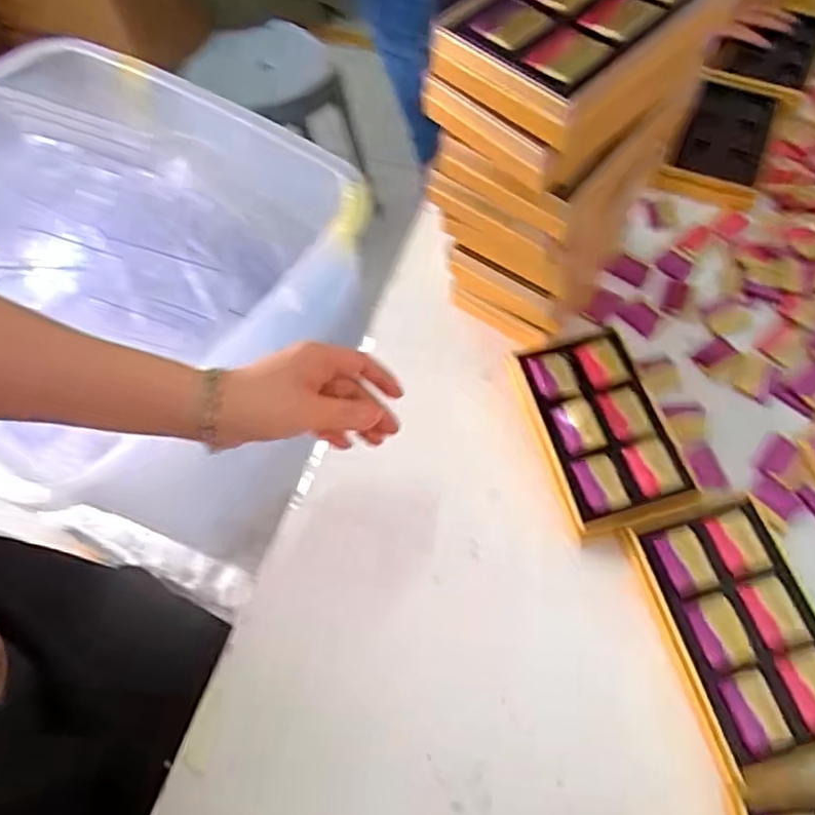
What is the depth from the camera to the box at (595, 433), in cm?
55.7
